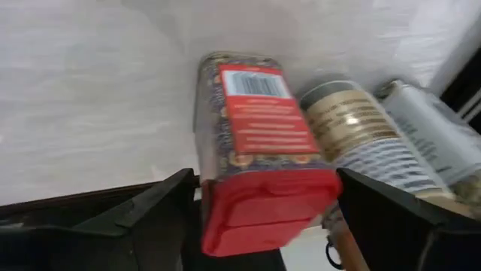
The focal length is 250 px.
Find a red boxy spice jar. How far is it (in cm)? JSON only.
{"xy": [271, 184], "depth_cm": 8.1}
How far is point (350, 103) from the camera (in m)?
0.137
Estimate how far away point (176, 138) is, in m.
0.175
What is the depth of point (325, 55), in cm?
14.5
